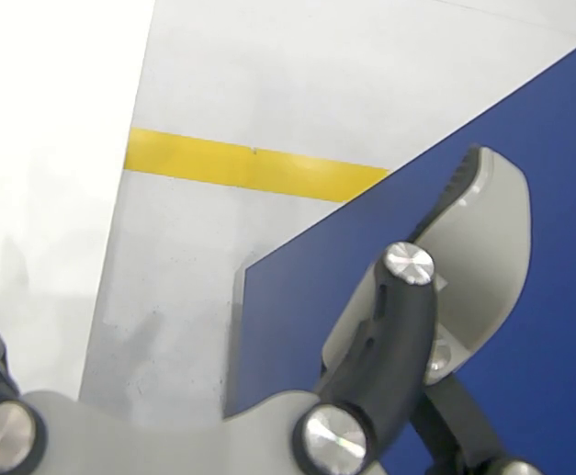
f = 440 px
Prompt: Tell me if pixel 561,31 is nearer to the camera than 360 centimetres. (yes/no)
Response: Yes.

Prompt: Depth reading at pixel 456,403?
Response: About 9.8 centimetres.

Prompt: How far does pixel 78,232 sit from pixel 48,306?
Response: ~3.6 centimetres

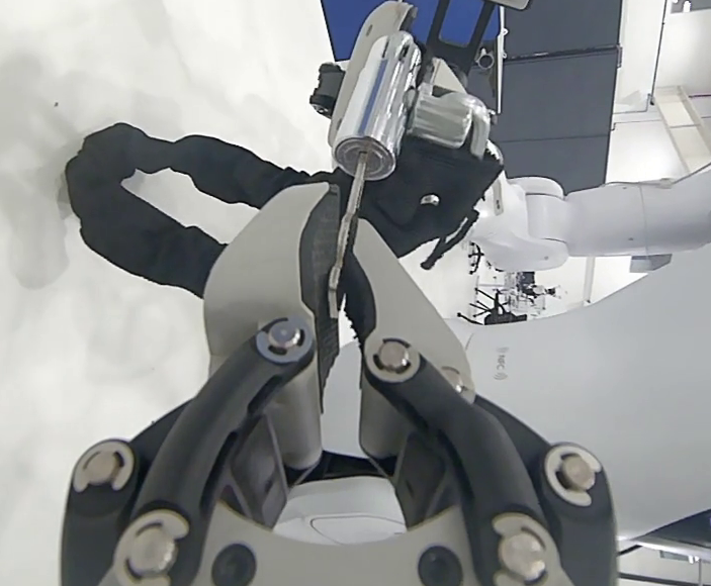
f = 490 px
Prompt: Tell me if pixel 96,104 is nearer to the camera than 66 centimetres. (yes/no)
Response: Yes.

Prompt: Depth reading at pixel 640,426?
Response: About 37.4 centimetres.

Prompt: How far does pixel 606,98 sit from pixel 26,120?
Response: ~405.3 centimetres

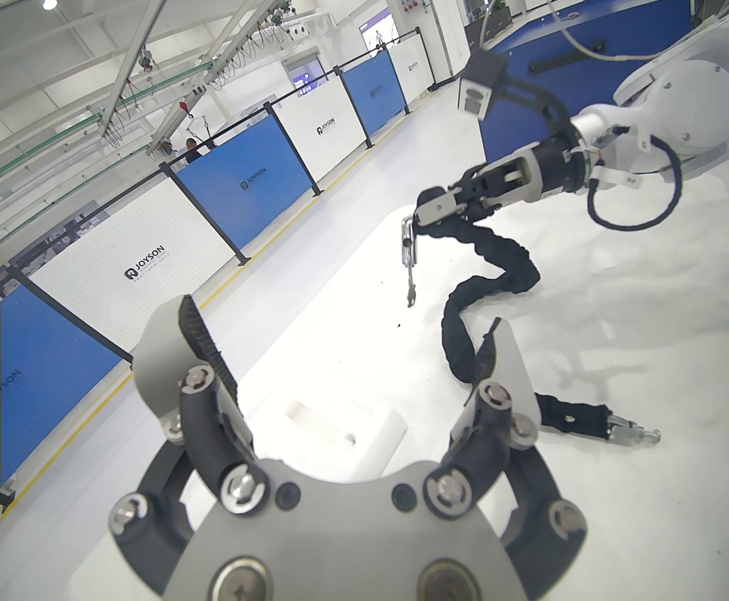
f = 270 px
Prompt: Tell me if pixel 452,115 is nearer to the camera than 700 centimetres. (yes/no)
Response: Yes.

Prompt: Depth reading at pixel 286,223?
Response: About 343.1 centimetres.

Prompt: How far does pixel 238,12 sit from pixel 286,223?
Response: ~393.7 centimetres

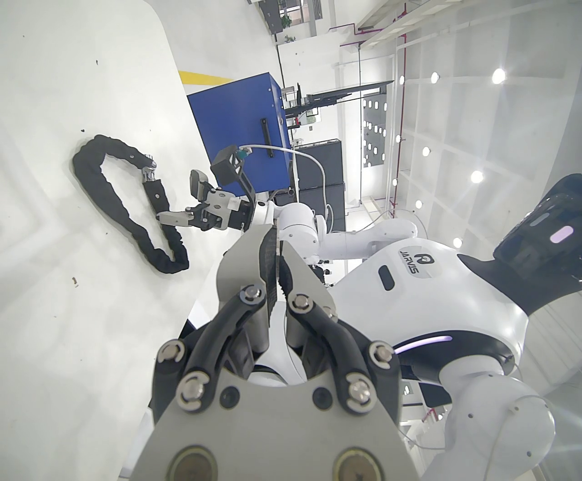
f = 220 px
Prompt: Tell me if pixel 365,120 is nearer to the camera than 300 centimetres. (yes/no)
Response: No.

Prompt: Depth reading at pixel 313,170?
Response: About 390.3 centimetres.

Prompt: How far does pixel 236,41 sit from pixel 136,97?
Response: ~407.1 centimetres

